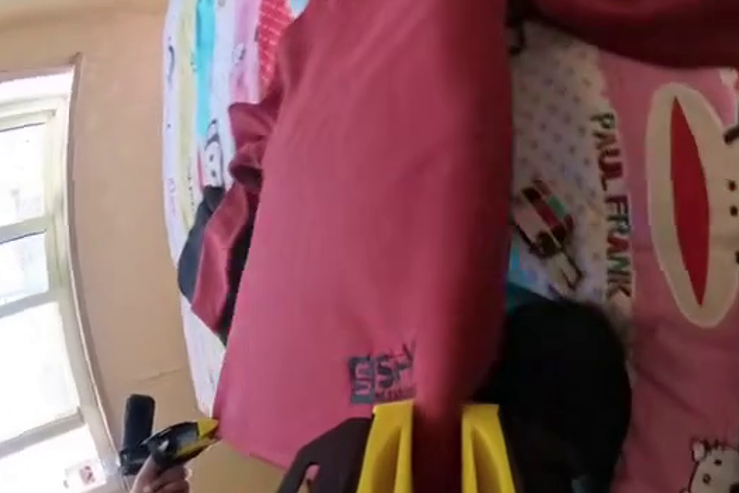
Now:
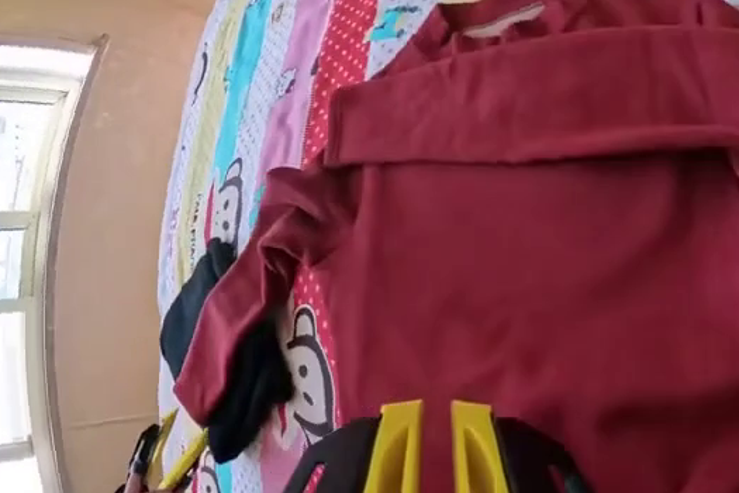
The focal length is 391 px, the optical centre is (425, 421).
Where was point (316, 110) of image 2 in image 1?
[263, 67]
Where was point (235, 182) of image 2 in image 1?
[215, 138]
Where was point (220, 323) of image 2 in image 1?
[218, 242]
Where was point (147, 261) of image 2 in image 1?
[157, 228]
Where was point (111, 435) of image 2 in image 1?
[152, 390]
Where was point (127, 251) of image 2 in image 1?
[139, 227]
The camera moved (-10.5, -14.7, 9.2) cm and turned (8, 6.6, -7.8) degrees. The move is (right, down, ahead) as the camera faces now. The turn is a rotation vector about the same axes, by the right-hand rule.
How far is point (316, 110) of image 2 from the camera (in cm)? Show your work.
Match in image 1: (263, 67)
Lens distortion: too large to triangulate
Depth by eye ≈ 42.9 cm
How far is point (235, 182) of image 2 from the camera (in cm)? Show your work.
Match in image 1: (215, 138)
Lens distortion: too large to triangulate
Depth by eye ≈ 55.6 cm
